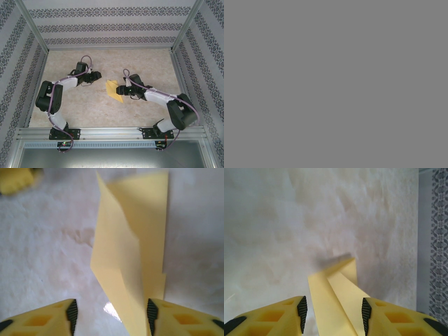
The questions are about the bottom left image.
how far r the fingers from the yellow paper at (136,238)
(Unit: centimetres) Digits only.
9
